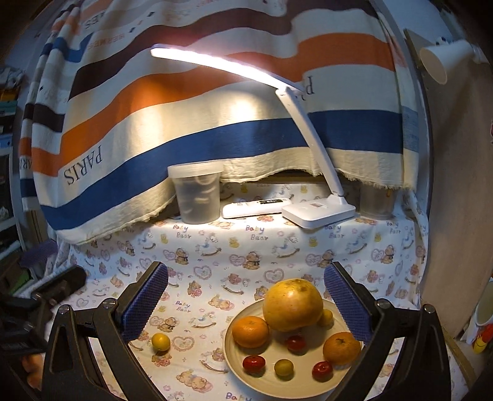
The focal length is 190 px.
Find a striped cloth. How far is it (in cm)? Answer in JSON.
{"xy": [185, 108], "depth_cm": 32.9}
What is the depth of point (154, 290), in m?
0.086
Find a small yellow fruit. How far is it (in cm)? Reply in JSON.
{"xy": [160, 341], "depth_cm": 19.7}
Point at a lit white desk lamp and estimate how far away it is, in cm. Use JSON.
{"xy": [319, 211], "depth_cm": 29.8}
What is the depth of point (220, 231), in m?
0.310
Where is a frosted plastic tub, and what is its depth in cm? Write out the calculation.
Pixel: (197, 196)
Edge pixels: (194, 162), (200, 224)
Span in pixels = √((200 - 194)² + (224 - 162)²) = 62 px
Physical span ≈ 10.8 cm
Distance from the camera = focal length × physical span / span in pixels = 190 × 10.8 / 62 = 33.1 cm
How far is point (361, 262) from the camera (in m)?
0.292
